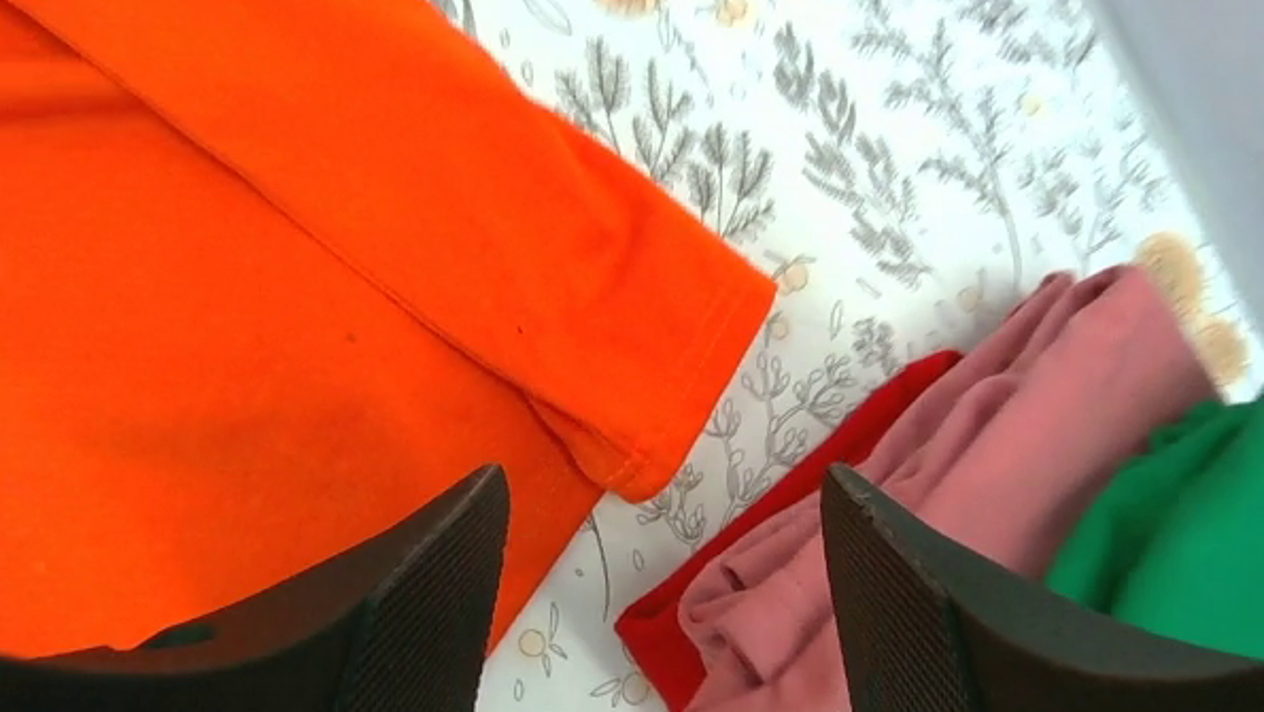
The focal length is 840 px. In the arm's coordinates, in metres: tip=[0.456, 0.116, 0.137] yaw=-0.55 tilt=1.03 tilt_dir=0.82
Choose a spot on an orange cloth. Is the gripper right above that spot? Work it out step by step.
Orange cloth: at (313, 273)
Spot straight below the gripper: (546, 484)
Error right in the image ≈ -0.071 m
Error up in the image ≈ 0.062 m
Image right, in the arm's axes = (cos(yaw), sin(yaw)) = (cos(-0.55), sin(-0.55)) = (0.853, -0.523)
Image up, in the arm's axes = (-sin(yaw), cos(yaw)) = (0.523, 0.853)
Move = error right × image right + error up × image up = -0.071 × (0.853, -0.523) + 0.062 × (0.523, 0.853) = (-0.028, 0.090) m
Goal = tip + move = (0.456, 0.116) + (-0.028, 0.090) = (0.428, 0.206) m
Distance to move = √((-0.028)² + 0.090²) = 0.094 m
Lined up (within 0.02 m)? 0.094 ≥ 0.02, so no
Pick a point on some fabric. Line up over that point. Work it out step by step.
Fabric: at (1209, 547)
Spot straight below the gripper: (546, 484)
Error right in the image ≈ 0.140 m
Error up in the image ≈ -0.015 m
Image right, in the arm's axes = (cos(yaw), sin(yaw)) = (cos(-0.55), sin(-0.55)) = (0.853, -0.523)
Image up, in the arm's axes = (-sin(yaw), cos(yaw)) = (0.523, 0.853)
Move = error right × image right + error up × image up = 0.140 × (0.853, -0.523) + (-0.015) × (0.523, 0.853) = (0.112, -0.086) m
Goal = tip + move = (0.456, 0.116) + (0.112, -0.086) = (0.568, 0.030) m
Distance to move = √(0.112² + (-0.086)²) = 0.141 m
Lined up before moving (within 0.02 m)? 0.141 ≥ 0.02, so no
